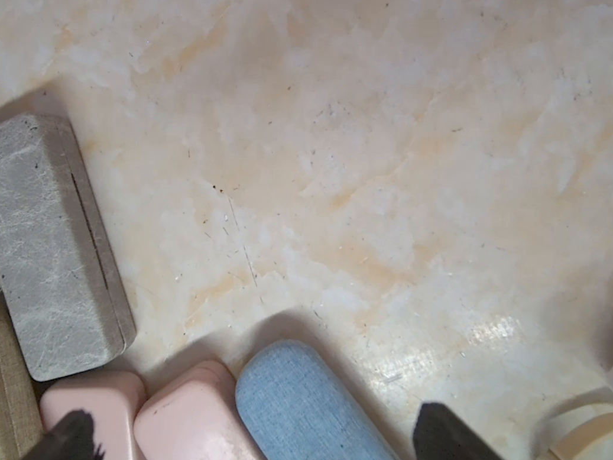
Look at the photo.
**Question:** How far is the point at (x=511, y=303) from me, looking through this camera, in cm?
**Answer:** 25.6

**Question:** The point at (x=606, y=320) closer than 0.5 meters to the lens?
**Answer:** yes

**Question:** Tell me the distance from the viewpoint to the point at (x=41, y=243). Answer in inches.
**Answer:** 9.5

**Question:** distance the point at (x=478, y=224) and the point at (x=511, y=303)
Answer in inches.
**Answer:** 1.9

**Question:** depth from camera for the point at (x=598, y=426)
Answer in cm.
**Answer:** 24.5

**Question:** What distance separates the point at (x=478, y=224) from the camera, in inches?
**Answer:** 10.0

